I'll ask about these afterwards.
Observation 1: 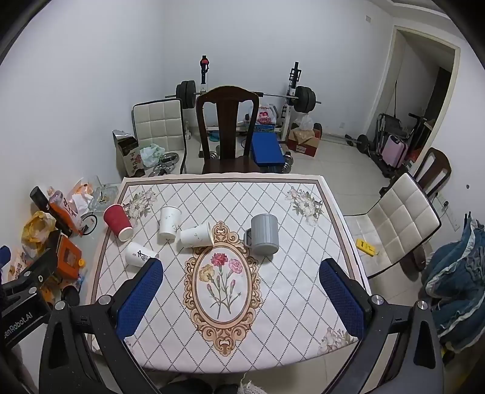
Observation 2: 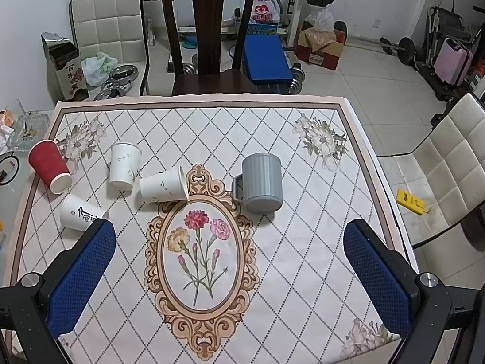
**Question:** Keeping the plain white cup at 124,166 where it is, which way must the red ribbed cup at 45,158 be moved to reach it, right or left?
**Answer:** right

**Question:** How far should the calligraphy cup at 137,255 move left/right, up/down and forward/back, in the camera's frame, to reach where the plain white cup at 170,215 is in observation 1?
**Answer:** right: 7.4 cm / up: 10.8 cm / forward: 9.6 cm

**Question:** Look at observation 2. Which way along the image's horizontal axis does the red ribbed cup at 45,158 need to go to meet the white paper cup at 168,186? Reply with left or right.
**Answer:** right

